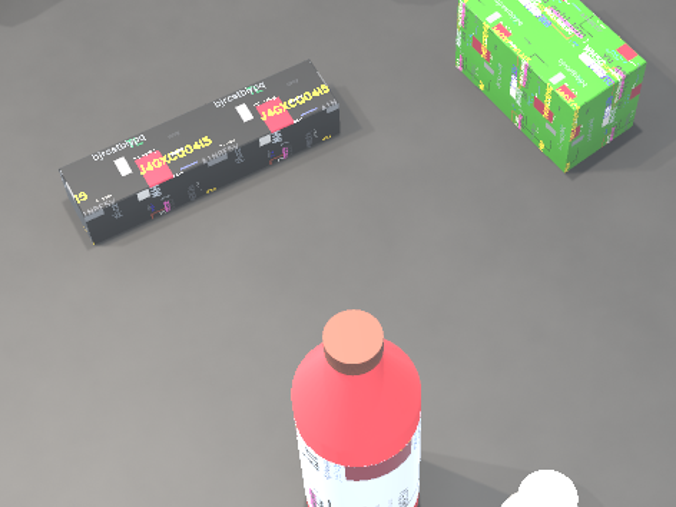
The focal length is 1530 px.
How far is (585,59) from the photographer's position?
99.7 cm

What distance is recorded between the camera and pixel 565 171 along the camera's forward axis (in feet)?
3.41

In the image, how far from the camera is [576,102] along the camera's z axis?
0.98 metres

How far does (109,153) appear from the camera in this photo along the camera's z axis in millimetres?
1018

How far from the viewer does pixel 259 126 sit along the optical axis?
1025 mm

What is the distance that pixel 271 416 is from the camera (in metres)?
0.96

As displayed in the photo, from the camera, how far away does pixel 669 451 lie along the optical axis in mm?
935

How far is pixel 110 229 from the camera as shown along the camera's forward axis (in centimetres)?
102.1
